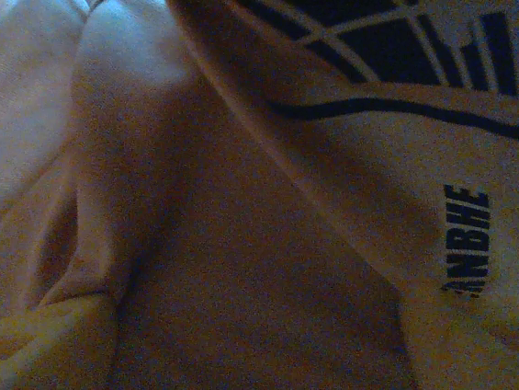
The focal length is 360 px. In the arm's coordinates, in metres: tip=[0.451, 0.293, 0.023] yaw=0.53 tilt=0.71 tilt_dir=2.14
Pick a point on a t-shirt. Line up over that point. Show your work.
T-shirt: pixel (235, 270)
Going straight down, the gripper lands at: (258, 305)
Error right in the picture ≈ -0.006 m
Error up in the picture ≈ 0.009 m
Picture right, in the arm's axes = (cos(yaw), sin(yaw)) = (cos(0.53), sin(0.53)) = (0.863, 0.506)
Picture up, in the arm's axes = (-sin(yaw), cos(yaw)) = (-0.506, 0.863)
Move = error right × picture right + error up × picture up = -0.006 × (0.863, 0.506) + 0.009 × (-0.506, 0.863) = (-0.010, 0.005) m
Target = tip + move = (0.451, 0.293) + (-0.010, 0.005) = (0.441, 0.298) m
Distance to move = √((-0.010)² + 0.005²) = 0.011 m
Lined up before moving (within 0.02 m)? 0.011 < 0.02, so yes
